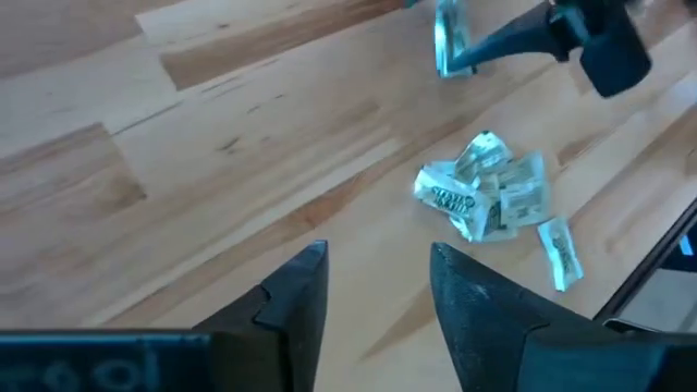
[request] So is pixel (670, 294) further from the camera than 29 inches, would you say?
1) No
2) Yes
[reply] 1
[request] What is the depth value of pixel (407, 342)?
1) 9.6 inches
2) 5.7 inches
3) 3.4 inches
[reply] 1
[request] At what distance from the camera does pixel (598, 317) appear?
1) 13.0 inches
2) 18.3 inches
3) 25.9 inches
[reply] 1
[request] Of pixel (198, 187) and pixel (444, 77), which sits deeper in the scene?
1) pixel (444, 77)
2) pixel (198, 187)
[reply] 1
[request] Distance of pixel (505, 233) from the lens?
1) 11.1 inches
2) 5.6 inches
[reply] 1
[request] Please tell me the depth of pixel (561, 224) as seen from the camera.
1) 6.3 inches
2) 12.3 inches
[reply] 2
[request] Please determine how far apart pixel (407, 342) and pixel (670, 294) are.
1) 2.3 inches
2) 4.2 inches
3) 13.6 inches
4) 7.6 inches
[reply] 3
